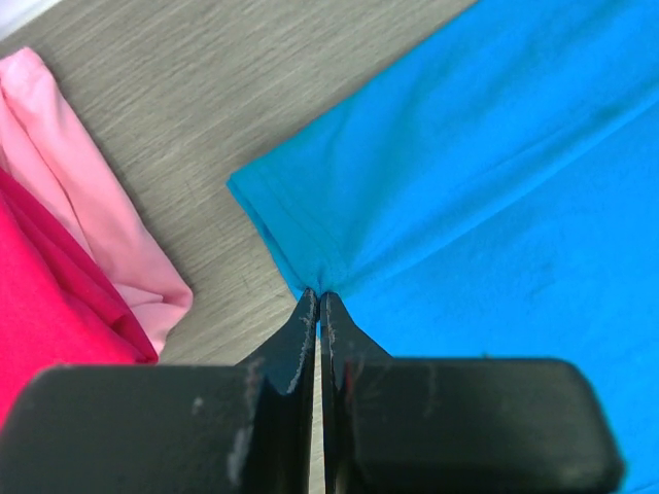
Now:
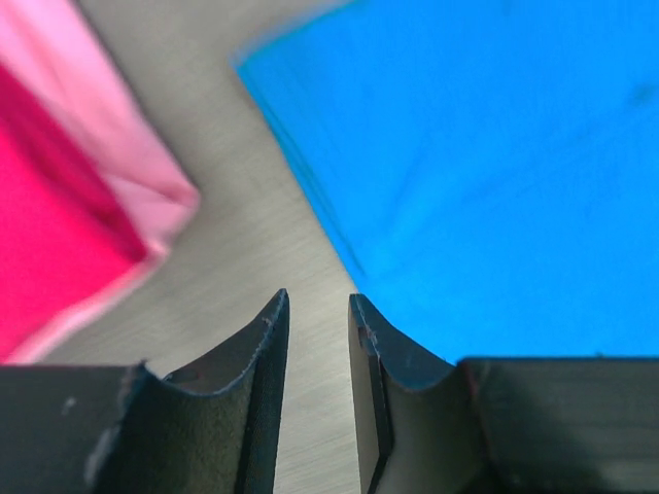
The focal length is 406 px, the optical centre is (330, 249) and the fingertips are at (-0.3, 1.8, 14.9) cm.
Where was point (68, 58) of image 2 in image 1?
[83, 183]
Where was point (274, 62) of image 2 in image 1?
[265, 170]
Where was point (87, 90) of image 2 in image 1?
[97, 208]
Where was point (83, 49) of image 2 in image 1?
[96, 175]
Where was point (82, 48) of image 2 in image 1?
[95, 174]
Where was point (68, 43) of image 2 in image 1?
[83, 171]
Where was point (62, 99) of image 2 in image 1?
[75, 216]
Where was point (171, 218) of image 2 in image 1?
[167, 318]
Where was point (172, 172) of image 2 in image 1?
[169, 276]
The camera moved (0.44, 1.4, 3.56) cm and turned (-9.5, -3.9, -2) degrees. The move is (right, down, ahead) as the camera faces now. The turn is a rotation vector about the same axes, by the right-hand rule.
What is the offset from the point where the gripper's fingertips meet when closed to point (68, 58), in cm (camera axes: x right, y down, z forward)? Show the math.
Same point in image 1: (83, 183)
Lens distortion: small
Without the rotation = (83, 183) rotated by (9.5, 3.9, 2) degrees = (114, 107)
Parallax in y = 107 − 58 = 49 px
Pixels from centre = 107 − 249 = -142 px
Depth = (focal length × move down − pixels from centre × move ahead) / parallax = (406 × 1.4 − (-142) × 3.56) / 49 = (568.4 − (-505.52)) / 49 = 1073.92 / 49 = 21.9 cm
Right of the camera ≈ -14.4 cm
Down from the camera ≈ -10.4 cm
Offset = (right, down, depth) − fingertips = (-14.4, -10.4, 21.9) − (-0.3, 1.8, 14.9) = (-14.1, -12.2, 7.0) cm
Is that point where the fingertips would close? no
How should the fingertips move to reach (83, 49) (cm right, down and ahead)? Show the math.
Same point in image 1: (96, 175)
Lens distortion: small
Without the rotation = (96, 175) rotated by (9.5, 3.9, 2) degrees = (126, 99)
Parallax in y = 99 − 49 = 50 px
Pixels from centre = 99 − 249 = -150 px
Depth = (focal length × move down − pixels from centre × move ahead) / parallax = (406 × 1.4 − (-150) × 3.56) / 50 = (568.4 − (-534)) / 50 = 1102.4 / 50 = 22.0 cm
Right of the camera ≈ -13.6 cm
Down from the camera ≈ -11.0 cm
Offset = (right, down, depth) − fingertips = (-13.6, -11.0, 22.0) − (-0.3, 1.8, 14.9) = (-13.3, -12.8, 7.1) cm
Is that point where the fingertips would close? no
